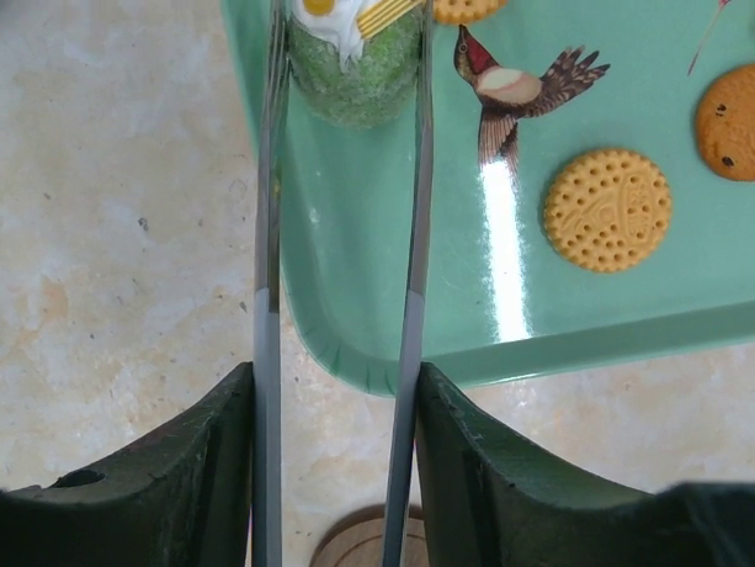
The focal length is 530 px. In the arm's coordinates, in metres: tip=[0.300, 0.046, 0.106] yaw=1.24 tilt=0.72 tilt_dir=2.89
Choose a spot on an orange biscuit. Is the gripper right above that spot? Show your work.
Orange biscuit: pixel (754, 107)
Going straight down, the gripper lands at: (357, 315)
Gap right in the picture ≈ 0.151 m
Gap up in the picture ≈ 0.086 m
Picture right, in the arm's axes = (cos(yaw), sin(yaw)) = (cos(1.24), sin(1.24)) = (0.325, 0.946)
Picture up, in the arm's axes = (-sin(yaw), cos(yaw)) = (-0.946, 0.325)
Move = gap right · picture right + gap up · picture up = 0.151 · (0.325, 0.946) + 0.086 · (-0.946, 0.325) = (-0.032, 0.171) m
Goal = tip + move = (0.300, 0.046) + (-0.032, 0.171) = (0.268, 0.217) m
Distance to move = √((-0.032)² + 0.171²) = 0.174 m
Lined up (within 0.02 m)? 0.174 ≥ 0.02, so no
